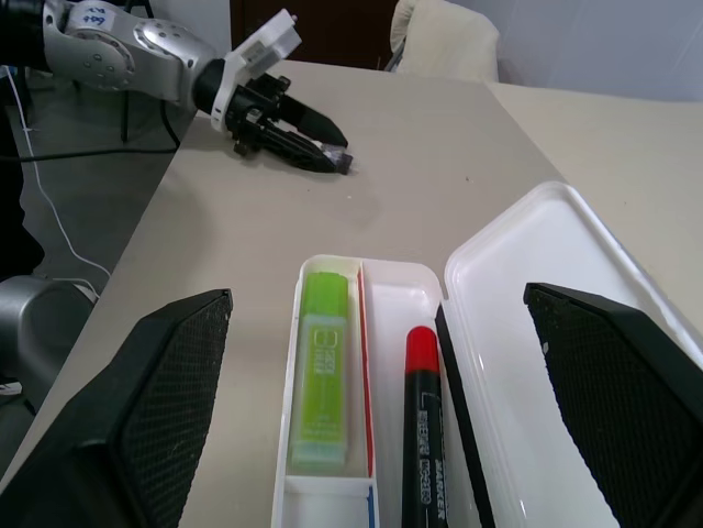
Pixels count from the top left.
What's the depth to the point at x=168, y=177? (in cm) Leave out the unit.
Answer: 32.8
farther from camera: the point at x=450, y=387 or the point at x=179, y=376?
Answer: point at x=450, y=387
Roughly how far is the point at x=565, y=419 from the point at x=168, y=177 in the actual scene? (in cm) Leave out the unit.
Answer: 31.6
What's the depth of the point at x=308, y=382 in this frame? (in cm) Leave out the unit.
Answer: 18.1
Seen from the camera, which is farther off, the point at x=565, y=419 or the point at x=424, y=421?
Answer: point at x=424, y=421
